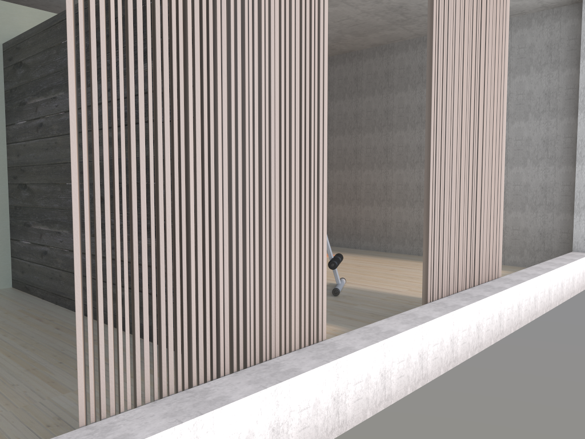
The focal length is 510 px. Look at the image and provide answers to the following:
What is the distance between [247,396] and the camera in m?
1.62

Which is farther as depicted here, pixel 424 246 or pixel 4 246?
pixel 4 246

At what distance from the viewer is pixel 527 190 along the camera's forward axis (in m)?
5.59

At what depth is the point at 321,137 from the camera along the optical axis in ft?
7.04

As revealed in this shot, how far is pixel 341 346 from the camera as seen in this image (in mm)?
2115

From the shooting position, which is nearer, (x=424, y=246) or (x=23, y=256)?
(x=424, y=246)

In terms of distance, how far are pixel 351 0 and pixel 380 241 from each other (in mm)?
3161

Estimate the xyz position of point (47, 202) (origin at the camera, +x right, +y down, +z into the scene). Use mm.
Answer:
(-1897, -131, 3927)

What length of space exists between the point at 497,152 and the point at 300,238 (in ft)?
6.90

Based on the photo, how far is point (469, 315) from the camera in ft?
9.32

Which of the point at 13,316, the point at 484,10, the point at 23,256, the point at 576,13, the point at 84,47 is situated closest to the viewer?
the point at 84,47

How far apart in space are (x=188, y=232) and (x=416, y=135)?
5.28 m

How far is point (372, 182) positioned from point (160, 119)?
221 inches

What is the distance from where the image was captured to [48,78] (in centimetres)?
380

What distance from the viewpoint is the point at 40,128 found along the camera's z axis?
3.94 m

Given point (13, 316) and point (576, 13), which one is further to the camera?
point (576, 13)

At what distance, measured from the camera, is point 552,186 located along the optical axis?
5415mm

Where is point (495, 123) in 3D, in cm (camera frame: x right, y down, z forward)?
(141, -67, 351)

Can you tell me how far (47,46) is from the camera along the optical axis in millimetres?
3776

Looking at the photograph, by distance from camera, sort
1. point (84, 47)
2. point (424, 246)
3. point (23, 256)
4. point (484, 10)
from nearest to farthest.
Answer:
point (84, 47)
point (424, 246)
point (484, 10)
point (23, 256)

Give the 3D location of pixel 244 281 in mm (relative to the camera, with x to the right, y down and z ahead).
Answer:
(-178, 231, 1889)

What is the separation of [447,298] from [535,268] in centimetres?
146

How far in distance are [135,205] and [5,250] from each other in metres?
3.66
